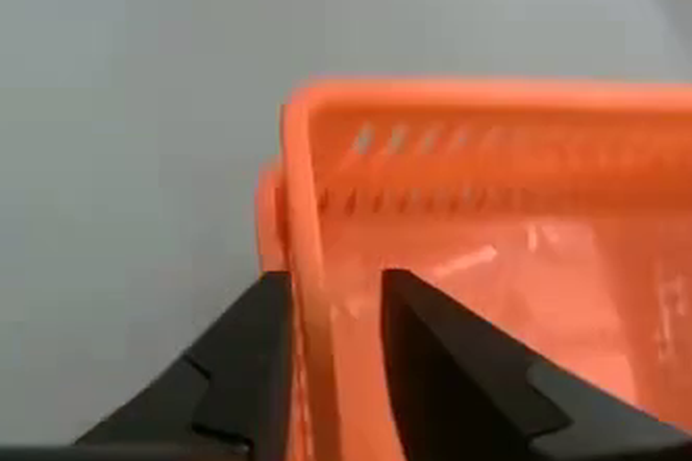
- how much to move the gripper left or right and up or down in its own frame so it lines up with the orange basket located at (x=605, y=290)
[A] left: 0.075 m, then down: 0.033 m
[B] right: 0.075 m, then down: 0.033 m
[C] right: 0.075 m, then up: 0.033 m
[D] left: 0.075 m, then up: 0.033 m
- [B] right: 0.075 m, then down: 0.033 m
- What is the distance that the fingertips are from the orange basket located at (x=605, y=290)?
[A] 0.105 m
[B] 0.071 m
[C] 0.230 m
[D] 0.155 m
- [A] 0.105 m
